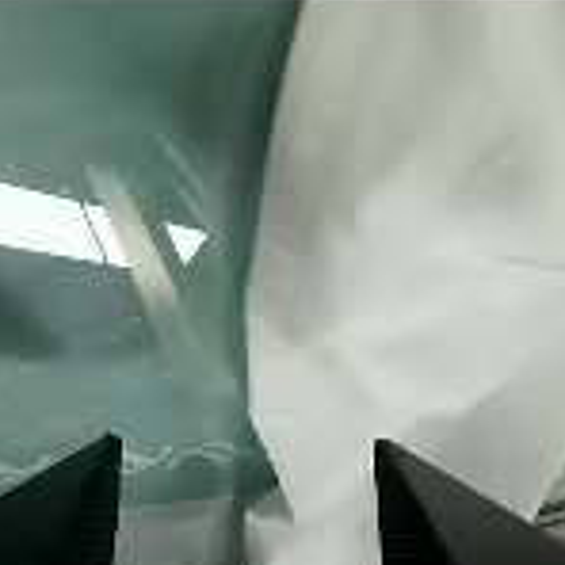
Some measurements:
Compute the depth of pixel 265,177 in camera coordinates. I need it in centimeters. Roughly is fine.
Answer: Roughly 18 centimeters.
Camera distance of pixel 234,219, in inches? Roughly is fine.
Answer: The depth is 7 inches.
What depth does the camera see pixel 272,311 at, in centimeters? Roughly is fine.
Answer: 22 centimeters or so.
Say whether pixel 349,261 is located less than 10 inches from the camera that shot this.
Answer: yes
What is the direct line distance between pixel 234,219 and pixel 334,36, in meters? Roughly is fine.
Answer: Just about 0.04 meters.
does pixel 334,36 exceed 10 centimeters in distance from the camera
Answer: yes
